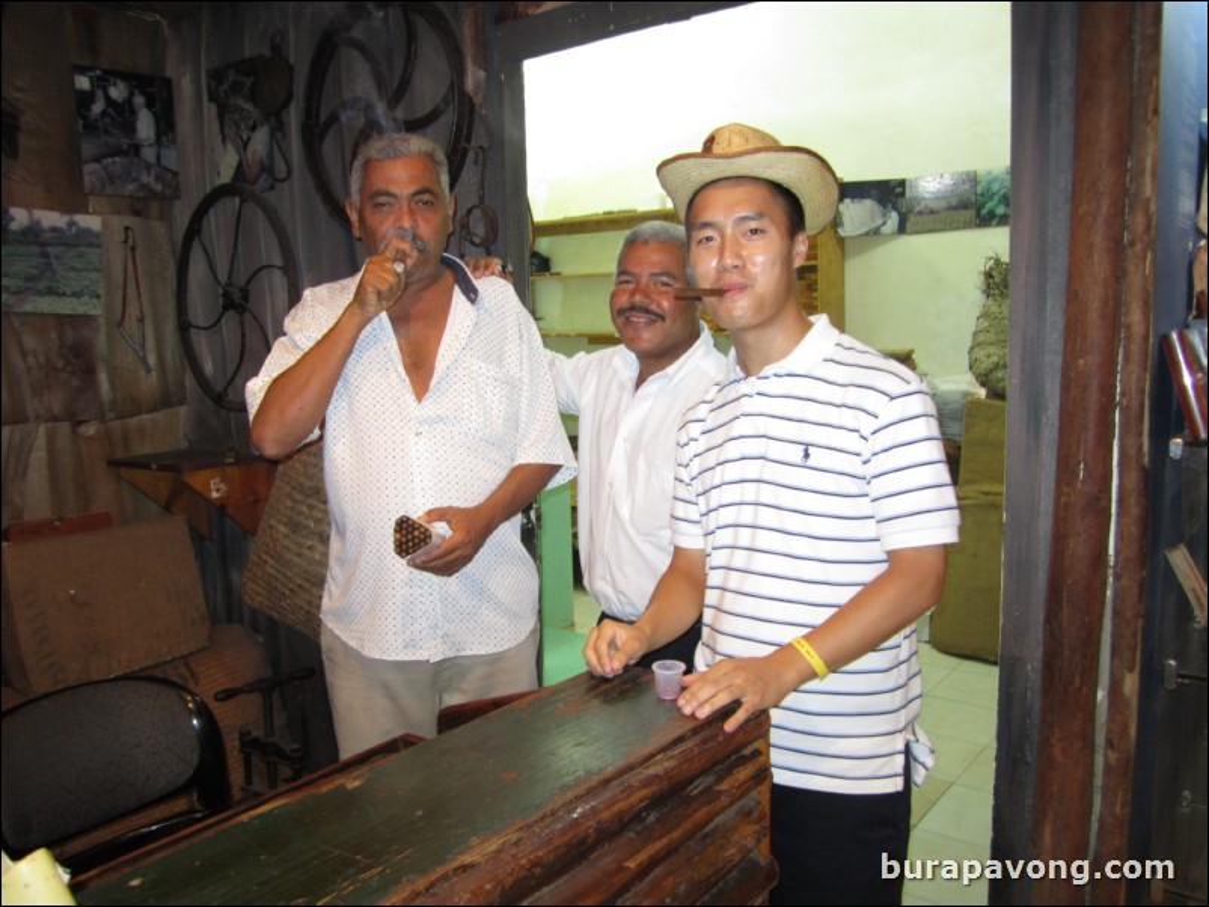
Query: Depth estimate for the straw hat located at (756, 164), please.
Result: 186.9 centimetres, roughly.
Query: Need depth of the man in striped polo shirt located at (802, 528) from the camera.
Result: Looks like 179.0 centimetres.
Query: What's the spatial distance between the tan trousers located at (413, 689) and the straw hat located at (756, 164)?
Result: Roughly 128.7 centimetres.
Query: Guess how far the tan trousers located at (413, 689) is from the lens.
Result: Depth: 239.4 centimetres.
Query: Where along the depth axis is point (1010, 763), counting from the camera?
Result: Looks like 215.7 centimetres.
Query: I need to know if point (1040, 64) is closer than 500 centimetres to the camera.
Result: Yes
